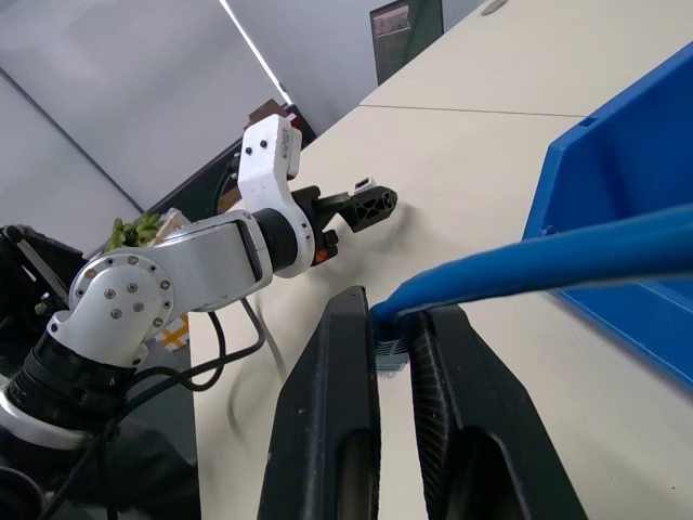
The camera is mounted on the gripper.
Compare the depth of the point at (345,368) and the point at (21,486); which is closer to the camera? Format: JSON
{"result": "point at (345,368)"}
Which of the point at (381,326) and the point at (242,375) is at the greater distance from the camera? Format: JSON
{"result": "point at (242,375)"}
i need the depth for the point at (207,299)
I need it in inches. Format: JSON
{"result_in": 11.2}
